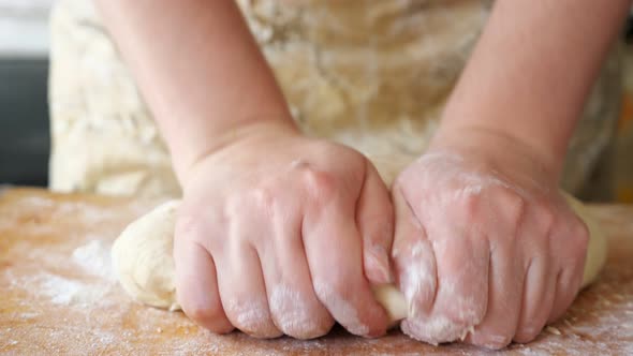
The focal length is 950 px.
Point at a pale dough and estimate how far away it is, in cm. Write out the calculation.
Pixel: (159, 263)
Opposite edges: (116, 263), (605, 258)
Apparent span = sqrt((605 - 116)**2 + (263 - 258)**2) = 489 px
Physical span ~ 22.5 cm
Depth = focal length * physical span / apparent span = 950 * 22.5 / 489 = 43.7 cm
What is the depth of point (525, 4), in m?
0.48
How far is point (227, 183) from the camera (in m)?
0.41
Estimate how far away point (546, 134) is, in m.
0.47
